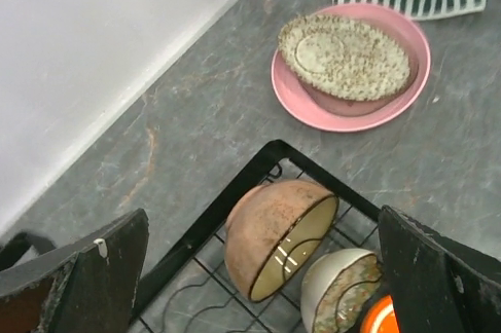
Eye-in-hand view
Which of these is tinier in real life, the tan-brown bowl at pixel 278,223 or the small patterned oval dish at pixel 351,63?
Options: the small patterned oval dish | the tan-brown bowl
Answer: the tan-brown bowl
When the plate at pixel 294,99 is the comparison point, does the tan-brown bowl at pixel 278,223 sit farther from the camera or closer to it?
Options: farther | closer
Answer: closer
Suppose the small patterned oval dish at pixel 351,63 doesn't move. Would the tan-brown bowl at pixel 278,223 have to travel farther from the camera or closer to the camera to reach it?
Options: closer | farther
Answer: farther
